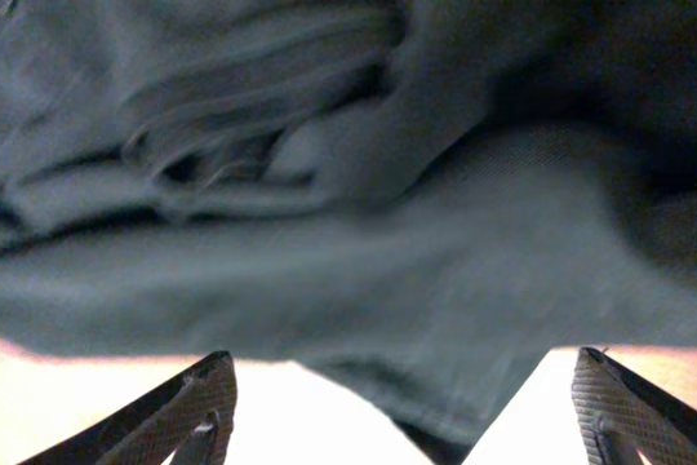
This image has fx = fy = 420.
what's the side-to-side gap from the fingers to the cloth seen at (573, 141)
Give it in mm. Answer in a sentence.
To be in line with the cloth seen at (573, 141), the fingertips should slide 53 mm right.
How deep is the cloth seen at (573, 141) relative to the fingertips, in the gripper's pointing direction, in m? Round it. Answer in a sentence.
To be level with the cloth seen at (573, 141), the gripper must still advance 0.06 m.
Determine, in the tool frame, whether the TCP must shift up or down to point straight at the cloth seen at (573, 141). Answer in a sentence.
For pointing at the cloth seen at (573, 141), the required vertical shift in the tool frame is up.
